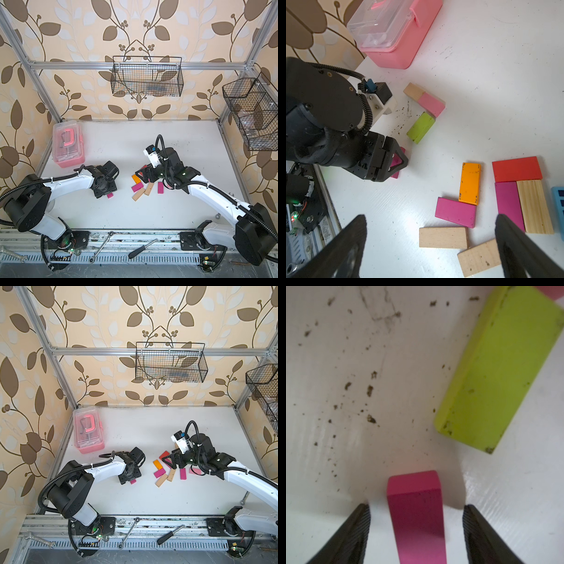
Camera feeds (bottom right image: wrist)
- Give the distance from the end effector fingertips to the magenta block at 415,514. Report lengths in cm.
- Around 1.8 cm, I'd say.
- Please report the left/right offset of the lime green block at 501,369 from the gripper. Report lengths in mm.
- 34 mm to the right, more or less.
